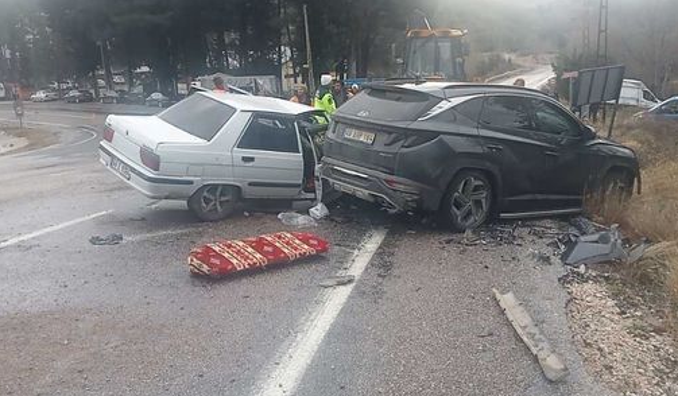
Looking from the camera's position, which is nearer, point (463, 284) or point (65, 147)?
point (463, 284)

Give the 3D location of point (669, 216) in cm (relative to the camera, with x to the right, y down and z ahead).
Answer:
(356, 20, 725)

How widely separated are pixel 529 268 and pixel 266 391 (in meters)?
3.36

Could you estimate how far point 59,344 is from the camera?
449 cm

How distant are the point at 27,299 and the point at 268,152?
12.3ft

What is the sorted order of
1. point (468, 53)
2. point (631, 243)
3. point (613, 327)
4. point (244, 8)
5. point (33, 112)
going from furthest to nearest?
point (33, 112) → point (244, 8) → point (468, 53) → point (631, 243) → point (613, 327)

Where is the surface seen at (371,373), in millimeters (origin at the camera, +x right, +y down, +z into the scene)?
(195, 1063, 4099)

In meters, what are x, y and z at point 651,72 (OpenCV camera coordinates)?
(23.81, -9.60, 51.03)

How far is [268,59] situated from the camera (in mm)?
47832

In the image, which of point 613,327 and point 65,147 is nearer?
point 613,327

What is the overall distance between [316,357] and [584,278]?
9.71 ft

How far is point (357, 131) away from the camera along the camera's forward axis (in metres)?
7.74

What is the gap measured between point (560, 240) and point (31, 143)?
92.5ft

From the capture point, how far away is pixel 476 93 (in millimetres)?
7809

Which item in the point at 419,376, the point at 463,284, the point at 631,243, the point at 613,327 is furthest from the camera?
the point at 631,243

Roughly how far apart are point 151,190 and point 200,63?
46694mm

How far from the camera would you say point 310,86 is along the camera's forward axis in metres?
30.9

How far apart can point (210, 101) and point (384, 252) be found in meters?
3.38

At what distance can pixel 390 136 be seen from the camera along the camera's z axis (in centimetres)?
733

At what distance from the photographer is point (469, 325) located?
4.90 metres

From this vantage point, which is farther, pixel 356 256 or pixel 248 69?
pixel 248 69

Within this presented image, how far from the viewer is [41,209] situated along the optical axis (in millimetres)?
9088

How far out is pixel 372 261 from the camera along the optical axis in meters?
6.55
